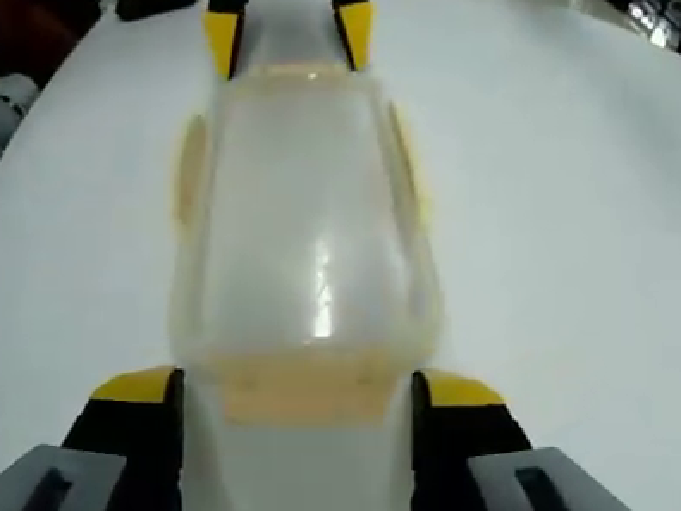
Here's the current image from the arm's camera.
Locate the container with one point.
(x=303, y=252)
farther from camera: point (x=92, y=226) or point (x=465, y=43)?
Point (x=465, y=43).
